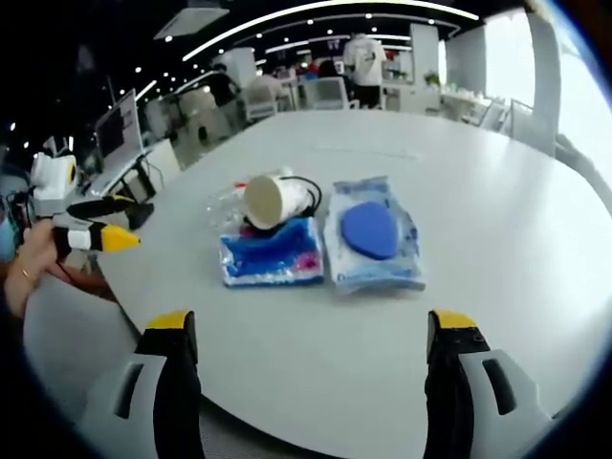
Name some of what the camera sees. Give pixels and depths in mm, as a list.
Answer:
- cup [266,199]: 255 mm

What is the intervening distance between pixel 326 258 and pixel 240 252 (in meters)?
0.11

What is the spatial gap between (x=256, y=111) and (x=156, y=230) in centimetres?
288.7

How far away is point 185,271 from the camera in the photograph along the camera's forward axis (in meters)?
0.27

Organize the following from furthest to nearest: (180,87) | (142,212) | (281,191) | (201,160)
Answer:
(180,87)
(201,160)
(142,212)
(281,191)

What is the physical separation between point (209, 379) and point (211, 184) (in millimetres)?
450

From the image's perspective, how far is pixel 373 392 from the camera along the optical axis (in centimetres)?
13.0

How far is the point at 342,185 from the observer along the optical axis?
0.34 m

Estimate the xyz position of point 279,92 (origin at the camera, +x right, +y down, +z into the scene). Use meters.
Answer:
(-0.462, -2.062, 2.604)

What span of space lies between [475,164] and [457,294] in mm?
423

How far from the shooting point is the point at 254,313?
0.689 ft

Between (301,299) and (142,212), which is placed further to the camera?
(142,212)

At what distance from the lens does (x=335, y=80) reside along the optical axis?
5.986 ft

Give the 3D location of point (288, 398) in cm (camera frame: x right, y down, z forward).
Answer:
(-2.0, 15.8, 13.6)

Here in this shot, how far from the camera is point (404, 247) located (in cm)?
23.8

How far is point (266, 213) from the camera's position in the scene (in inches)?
10.20

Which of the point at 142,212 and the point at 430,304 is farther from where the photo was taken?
the point at 142,212

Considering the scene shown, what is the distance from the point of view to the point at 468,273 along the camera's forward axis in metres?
0.20
